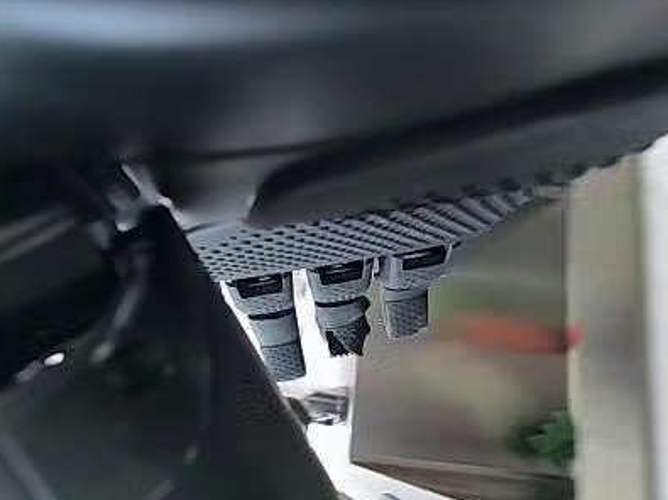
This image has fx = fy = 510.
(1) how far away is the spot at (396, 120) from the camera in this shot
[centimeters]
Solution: Approx. 6.1 cm
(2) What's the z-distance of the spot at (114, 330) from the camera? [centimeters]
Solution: Approx. 5.4 cm
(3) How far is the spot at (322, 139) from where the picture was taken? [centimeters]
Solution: Approx. 6.1 cm
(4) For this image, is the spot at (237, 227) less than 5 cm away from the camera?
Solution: No
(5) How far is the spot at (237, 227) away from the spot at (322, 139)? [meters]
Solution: Approx. 0.030 m
